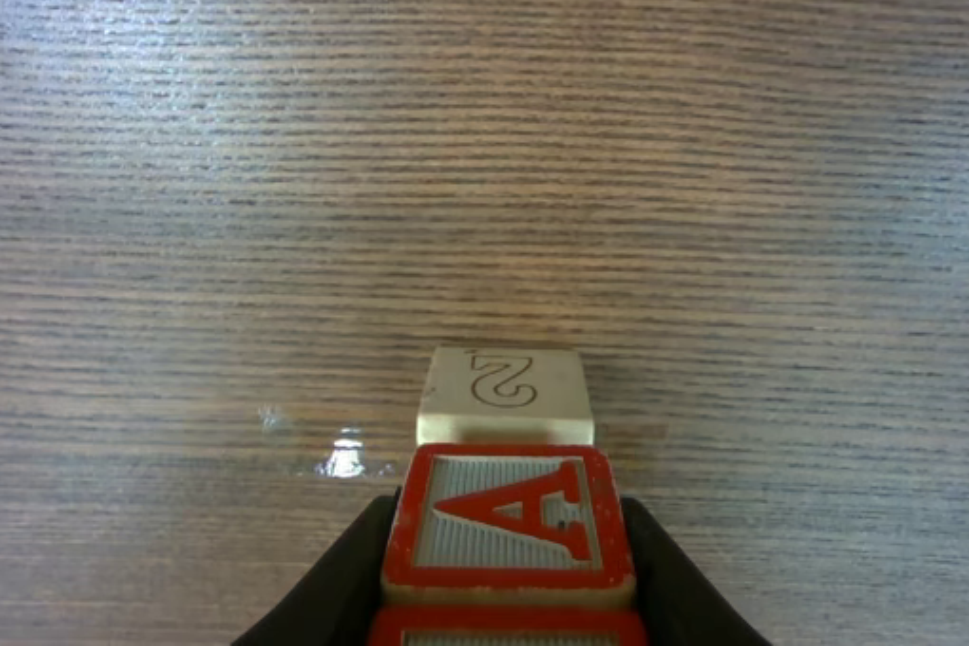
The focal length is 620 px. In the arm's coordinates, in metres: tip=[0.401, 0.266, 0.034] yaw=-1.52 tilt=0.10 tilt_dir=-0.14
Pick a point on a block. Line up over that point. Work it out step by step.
Block: pixel (506, 396)
Where the gripper would land: (507, 397)
Error right in the picture ≈ 0.000 m
Error up in the picture ≈ 0.012 m
Picture right, in the arm's axes = (cos(yaw), sin(yaw)) = (cos(-1.52), sin(-1.52)) = (0.051, -0.999)
Picture up, in the arm's axes = (-sin(yaw), cos(yaw)) = (0.999, 0.051)
Move = error right × picture right + error up × picture up = 0.000 × (0.051, -0.999) + 0.012 × (0.999, 0.051) = (0.012, 0.001) m
Target = tip + move = (0.401, 0.266) + (0.012, 0.001) = (0.413, 0.267) m
Distance to move = √(0.012² + 0.001²) = 0.012 m
Lined up before moving (within 0.02 m)? 0.012 < 0.02, so yes
